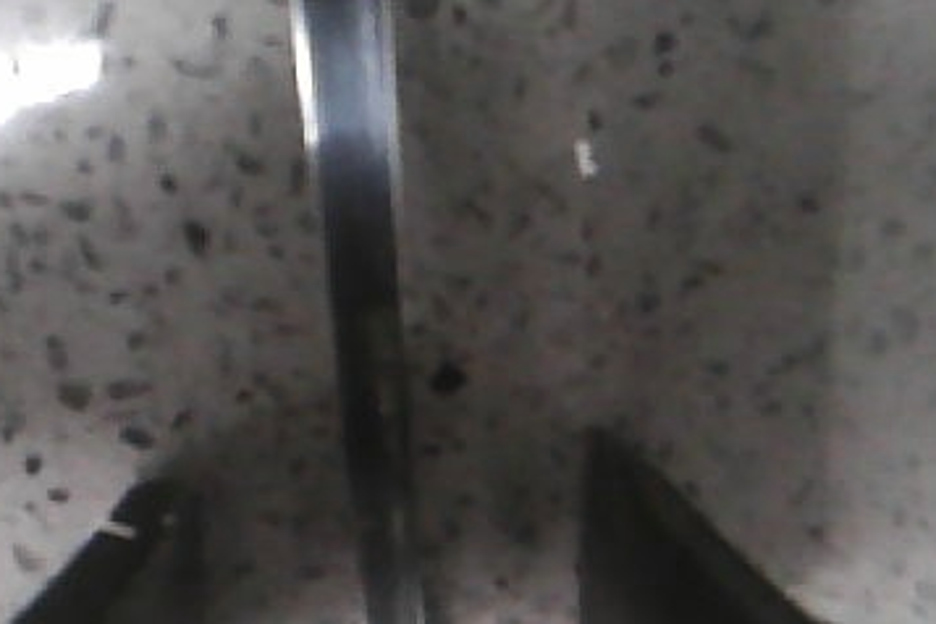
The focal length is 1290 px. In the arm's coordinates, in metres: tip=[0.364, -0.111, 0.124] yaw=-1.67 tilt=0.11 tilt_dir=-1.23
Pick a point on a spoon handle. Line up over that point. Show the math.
Spoon handle: at (352, 224)
Spot straight below the gripper: (397, 516)
Offset right in the picture ~ -0.003 m
Offset up in the picture ~ 0.031 m
Picture right, in the arm's axes = (cos(yaw), sin(yaw)) = (cos(-1.67), sin(-1.67)) = (-0.099, -0.995)
Picture up, in the arm's axes = (-sin(yaw), cos(yaw)) = (0.995, -0.099)
Move = offset right * picture right + offset up * picture up = -0.003 * (-0.099, -0.995) + 0.031 * (0.995, -0.099) = (0.031, 0.000) m
New position = tip + move = (0.364, -0.111) + (0.031, 0.000) = (0.395, -0.111) m
Length of the move = sqrt(0.031**2 + 0.000**2) = 0.031 m
Already lined up (within 0.02 m)? 0.031 >= 0.02, so no
